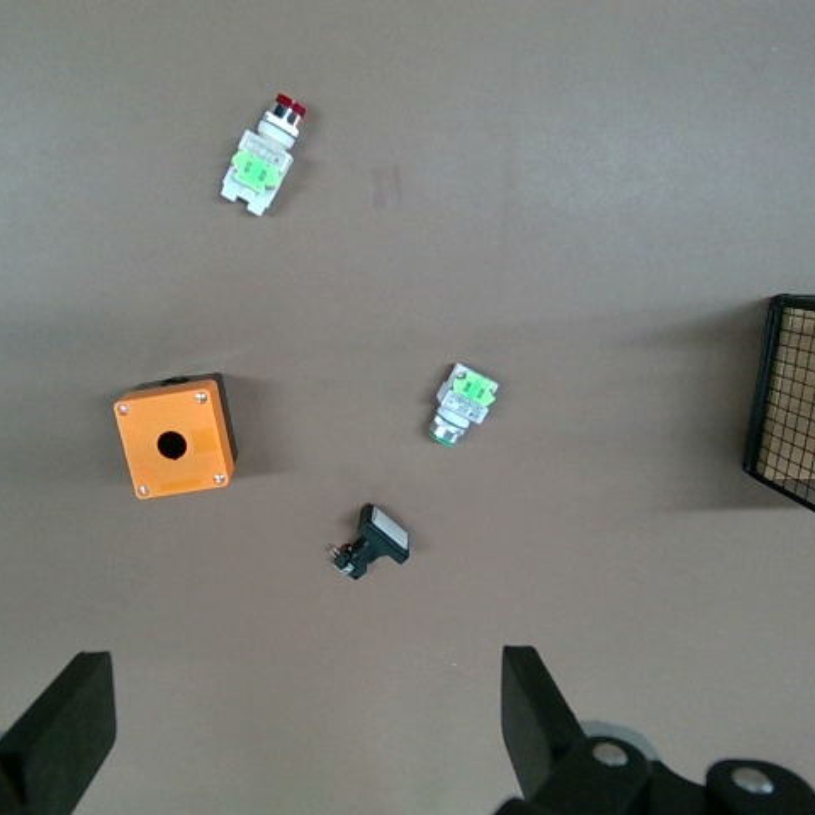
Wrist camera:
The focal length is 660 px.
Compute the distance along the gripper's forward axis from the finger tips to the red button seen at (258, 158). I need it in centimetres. About 32.9 centimetres.
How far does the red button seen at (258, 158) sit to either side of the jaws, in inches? 2.3 inches left.
